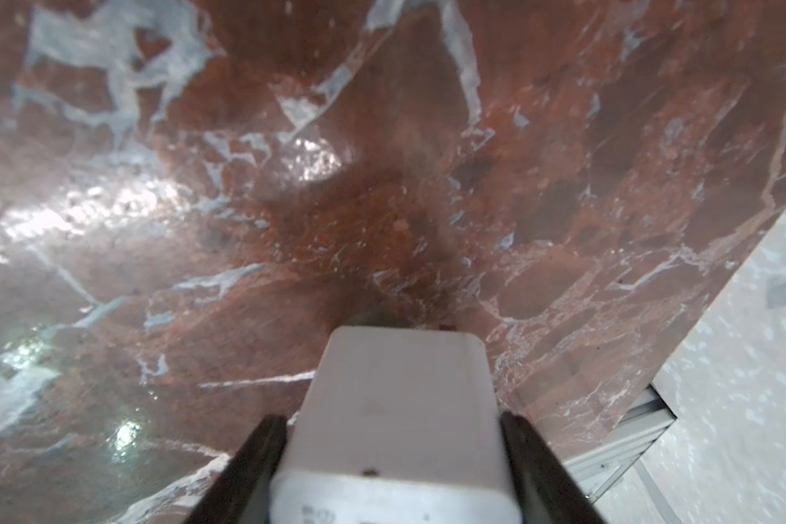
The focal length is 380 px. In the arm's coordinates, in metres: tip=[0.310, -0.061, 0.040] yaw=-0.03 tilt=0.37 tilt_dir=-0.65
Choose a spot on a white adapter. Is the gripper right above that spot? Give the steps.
White adapter: pixel (392, 471)
Spot straight below the gripper: (359, 309)
Error right in the picture ≈ -0.005 m (measured parallel to the ground, though from here the point appears right of the landing spot)
Error up in the picture ≈ 0.020 m (measured parallel to the ground, though from here the point appears below the landing spot)
Picture right, in the arm's axes = (cos(yaw), sin(yaw)) = (cos(-0.03), sin(-0.03)) = (1.000, -0.030)
Picture up, in the arm's axes = (-sin(yaw), cos(yaw)) = (0.030, 1.000)
Move = error right · picture right + error up · picture up = -0.005 · (1.000, -0.030) + 0.020 · (0.030, 1.000) = (-0.004, 0.020) m
New position = tip + move = (0.310, -0.061) + (-0.004, 0.020) = (0.306, -0.041) m
Length of the move = √((-0.004)² + 0.020²) = 0.02040 m
Lined up (within 0.02 m)? 0.02040 ≥ 0.02, so no
